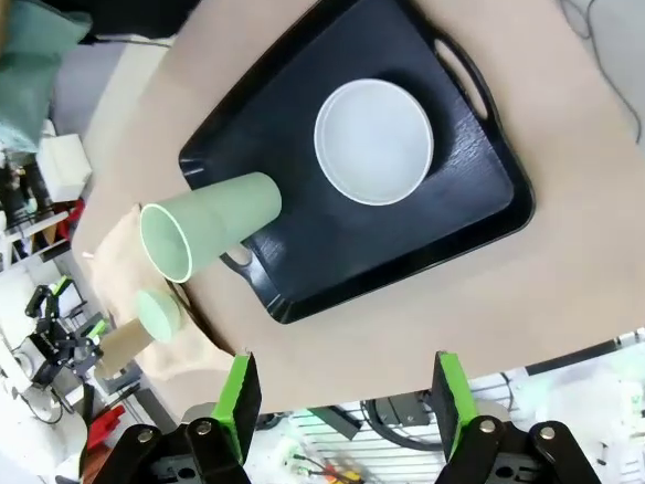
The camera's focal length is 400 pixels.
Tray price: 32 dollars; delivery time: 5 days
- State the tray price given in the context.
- 32 dollars
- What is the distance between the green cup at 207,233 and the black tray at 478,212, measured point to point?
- 26.6 centimetres
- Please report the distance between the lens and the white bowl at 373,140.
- 38.4 centimetres
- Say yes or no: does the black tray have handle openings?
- Yes
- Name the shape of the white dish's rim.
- Round
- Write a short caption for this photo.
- Gripper's view of dishes and a black tray
